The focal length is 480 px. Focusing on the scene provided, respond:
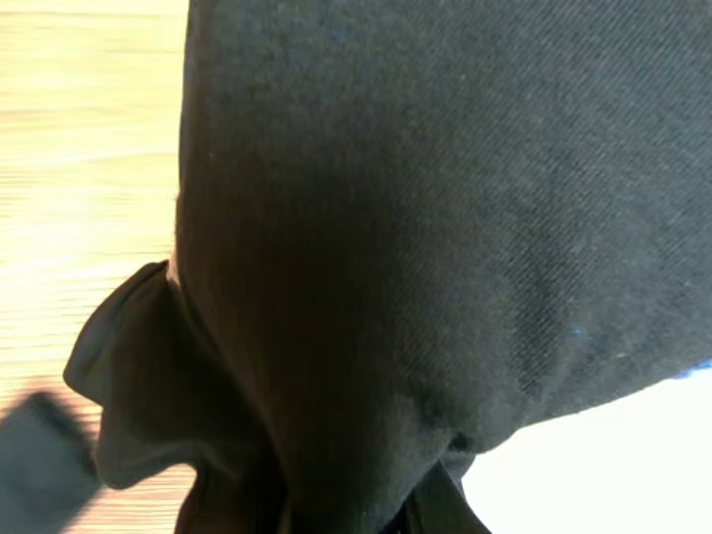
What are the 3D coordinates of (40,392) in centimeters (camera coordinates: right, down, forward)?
(-25.4, 10.1, 37.7)

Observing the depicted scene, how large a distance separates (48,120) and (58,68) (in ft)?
0.149

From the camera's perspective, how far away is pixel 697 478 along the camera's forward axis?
431 millimetres

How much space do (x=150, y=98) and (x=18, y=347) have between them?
0.759 ft

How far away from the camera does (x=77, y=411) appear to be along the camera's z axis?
37.9cm

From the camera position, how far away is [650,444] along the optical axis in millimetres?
431

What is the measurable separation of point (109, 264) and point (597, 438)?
17.53 inches

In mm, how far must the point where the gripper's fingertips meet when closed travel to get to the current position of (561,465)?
396

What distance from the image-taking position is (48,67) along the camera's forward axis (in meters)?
0.394

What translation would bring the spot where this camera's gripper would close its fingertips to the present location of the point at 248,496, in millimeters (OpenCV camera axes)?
(-11, -4, -33)

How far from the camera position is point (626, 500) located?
0.427m

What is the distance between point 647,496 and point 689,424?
7.4 cm

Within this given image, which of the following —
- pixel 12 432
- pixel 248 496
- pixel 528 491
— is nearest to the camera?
pixel 248 496

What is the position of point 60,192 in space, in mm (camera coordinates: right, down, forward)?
(-245, -62, 390)

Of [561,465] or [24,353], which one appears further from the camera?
[561,465]

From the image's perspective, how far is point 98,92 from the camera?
1.308 feet

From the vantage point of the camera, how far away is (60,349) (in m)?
0.381

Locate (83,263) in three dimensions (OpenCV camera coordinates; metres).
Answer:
(-0.224, -0.003, 0.389)

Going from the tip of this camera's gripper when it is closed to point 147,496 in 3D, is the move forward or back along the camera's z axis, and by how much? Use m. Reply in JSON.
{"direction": "forward", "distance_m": 0.288}

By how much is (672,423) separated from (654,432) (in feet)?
0.060

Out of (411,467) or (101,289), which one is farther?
(101,289)

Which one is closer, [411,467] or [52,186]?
[411,467]

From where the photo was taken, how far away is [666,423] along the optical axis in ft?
1.423

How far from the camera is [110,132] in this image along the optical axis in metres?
0.398

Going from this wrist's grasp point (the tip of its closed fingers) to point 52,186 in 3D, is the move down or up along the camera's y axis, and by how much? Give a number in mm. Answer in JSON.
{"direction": "up", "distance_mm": 101}

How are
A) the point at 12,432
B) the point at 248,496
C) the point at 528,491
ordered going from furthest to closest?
1. the point at 528,491
2. the point at 12,432
3. the point at 248,496

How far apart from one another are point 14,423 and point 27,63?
0.968ft
